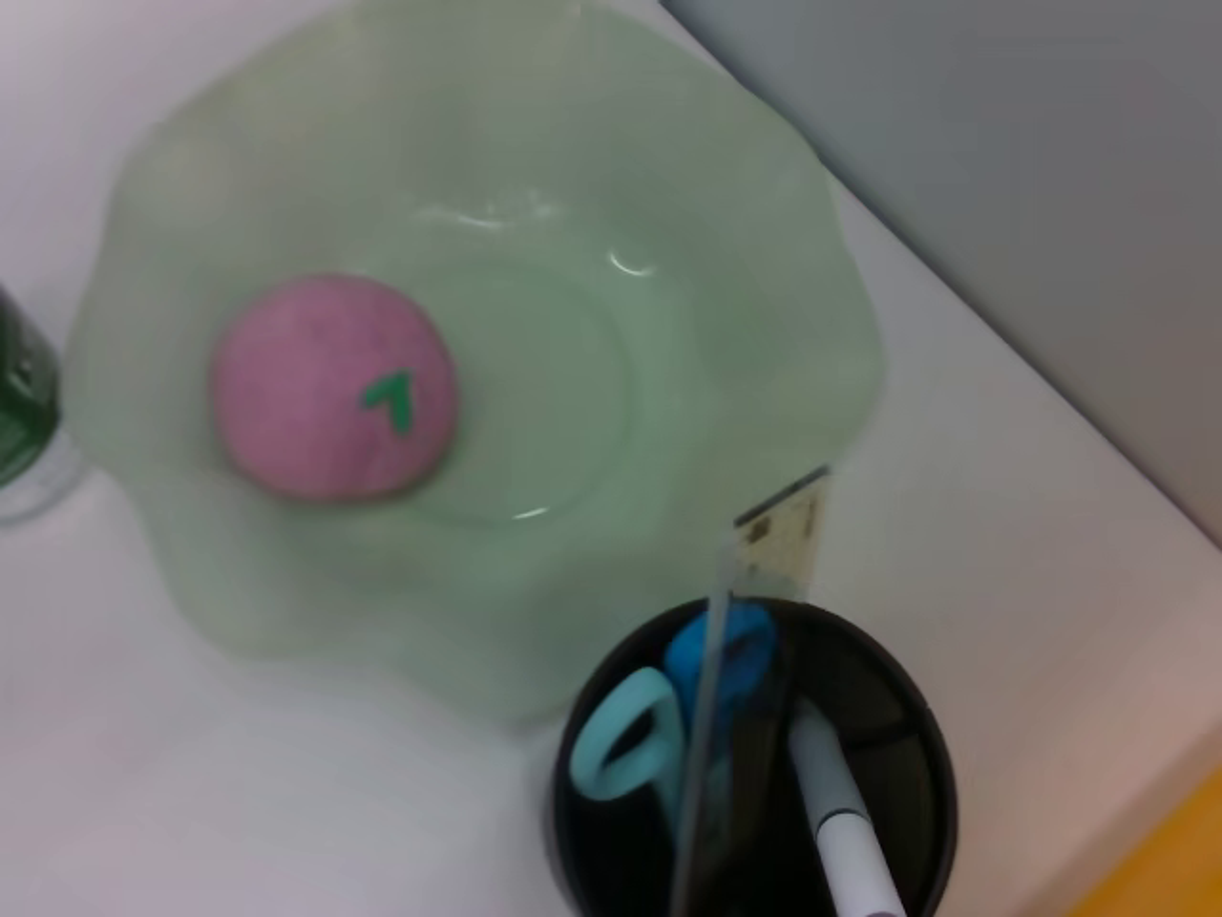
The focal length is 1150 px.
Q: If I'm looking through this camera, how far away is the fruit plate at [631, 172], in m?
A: 0.369 meters
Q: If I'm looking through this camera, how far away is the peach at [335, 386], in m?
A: 0.305 meters
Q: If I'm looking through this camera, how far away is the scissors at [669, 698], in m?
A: 0.235 meters
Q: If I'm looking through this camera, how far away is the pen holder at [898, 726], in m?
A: 0.246 meters
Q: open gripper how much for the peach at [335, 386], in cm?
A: 6.6 centimeters
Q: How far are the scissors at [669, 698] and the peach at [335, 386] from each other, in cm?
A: 12.9 centimeters
